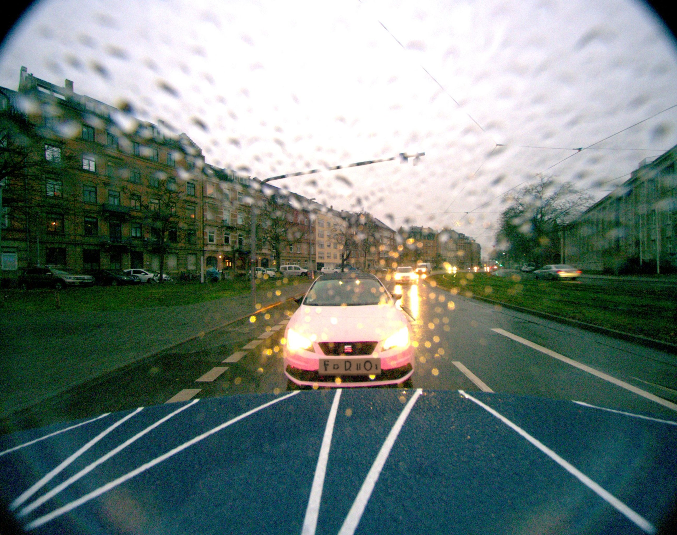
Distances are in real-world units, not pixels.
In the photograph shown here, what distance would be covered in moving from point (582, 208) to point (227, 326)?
181 feet

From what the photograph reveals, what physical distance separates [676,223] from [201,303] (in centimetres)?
4078

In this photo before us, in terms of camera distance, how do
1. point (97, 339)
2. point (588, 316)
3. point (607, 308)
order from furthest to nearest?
point (607, 308)
point (588, 316)
point (97, 339)

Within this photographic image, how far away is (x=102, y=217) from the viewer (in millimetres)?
26949

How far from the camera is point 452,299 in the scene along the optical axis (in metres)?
11.2

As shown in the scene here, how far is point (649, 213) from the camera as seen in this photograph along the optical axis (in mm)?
28225

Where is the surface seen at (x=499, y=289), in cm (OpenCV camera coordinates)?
(976, 118, 1453)

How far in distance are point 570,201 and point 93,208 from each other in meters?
66.1

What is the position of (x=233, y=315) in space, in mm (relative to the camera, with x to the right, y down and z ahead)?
(-3902, 1653, 8699)

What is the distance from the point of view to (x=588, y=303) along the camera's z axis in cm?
913

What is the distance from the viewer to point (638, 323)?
5.88 m

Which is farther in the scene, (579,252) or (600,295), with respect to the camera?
(579,252)

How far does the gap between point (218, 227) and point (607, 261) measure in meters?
50.5

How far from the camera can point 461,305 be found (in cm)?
950

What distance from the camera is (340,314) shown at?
368 cm

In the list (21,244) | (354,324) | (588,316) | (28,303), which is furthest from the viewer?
(21,244)

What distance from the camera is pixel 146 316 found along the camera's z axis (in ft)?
26.0

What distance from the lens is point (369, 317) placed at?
11.8ft

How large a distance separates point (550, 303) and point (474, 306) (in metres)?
2.81

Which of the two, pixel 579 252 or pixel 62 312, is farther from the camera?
pixel 579 252

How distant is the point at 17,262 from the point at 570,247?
101m

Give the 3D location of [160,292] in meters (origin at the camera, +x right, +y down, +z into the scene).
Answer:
(-11.43, 1.43, 15.14)

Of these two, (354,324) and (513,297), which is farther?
(513,297)
